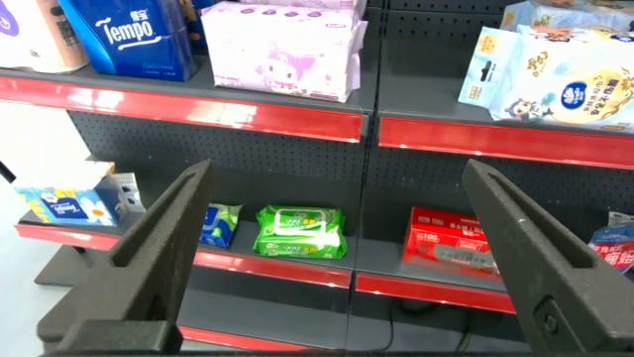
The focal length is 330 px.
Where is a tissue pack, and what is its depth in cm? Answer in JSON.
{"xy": [551, 74], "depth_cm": 38.2}
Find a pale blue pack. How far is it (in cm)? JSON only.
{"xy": [131, 31], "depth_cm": 45.3}
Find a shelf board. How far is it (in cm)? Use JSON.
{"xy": [430, 123], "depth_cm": 43.6}
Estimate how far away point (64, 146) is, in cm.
99.7
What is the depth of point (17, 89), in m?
0.507
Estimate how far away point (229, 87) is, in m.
0.479
